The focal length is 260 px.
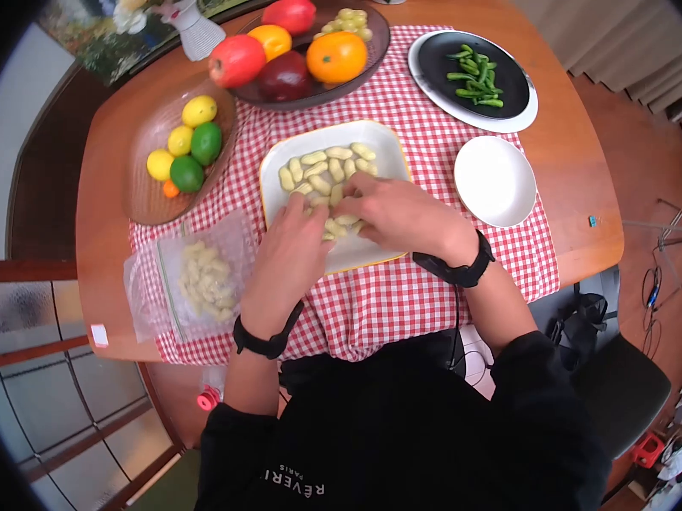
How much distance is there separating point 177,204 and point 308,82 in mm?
300

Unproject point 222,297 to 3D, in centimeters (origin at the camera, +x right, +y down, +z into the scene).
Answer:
(-17.5, 6.2, 35.4)

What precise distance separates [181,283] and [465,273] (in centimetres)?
41.3

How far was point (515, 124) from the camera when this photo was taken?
331 millimetres

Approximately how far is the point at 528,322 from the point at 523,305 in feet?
0.097

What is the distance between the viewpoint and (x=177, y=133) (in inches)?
13.28

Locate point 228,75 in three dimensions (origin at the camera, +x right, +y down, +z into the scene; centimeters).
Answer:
(-14.4, -22.0, 24.4)

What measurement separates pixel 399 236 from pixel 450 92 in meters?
0.285

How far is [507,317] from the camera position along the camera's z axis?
27.9 centimetres

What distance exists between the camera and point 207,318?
1.257 feet

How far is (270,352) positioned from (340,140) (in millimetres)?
294

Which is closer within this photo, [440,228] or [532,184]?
[440,228]

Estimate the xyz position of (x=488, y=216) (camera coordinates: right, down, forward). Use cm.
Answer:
(20.6, -5.6, 32.4)

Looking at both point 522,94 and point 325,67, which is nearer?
point 325,67

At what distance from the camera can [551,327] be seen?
598 millimetres

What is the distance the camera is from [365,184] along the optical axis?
11.38 inches

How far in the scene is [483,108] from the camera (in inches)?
13.18

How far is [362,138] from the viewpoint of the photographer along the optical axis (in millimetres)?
348

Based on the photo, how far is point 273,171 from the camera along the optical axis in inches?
13.97

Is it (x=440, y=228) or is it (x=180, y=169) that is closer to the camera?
(x=440, y=228)

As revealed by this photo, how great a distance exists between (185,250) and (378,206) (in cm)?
30.8
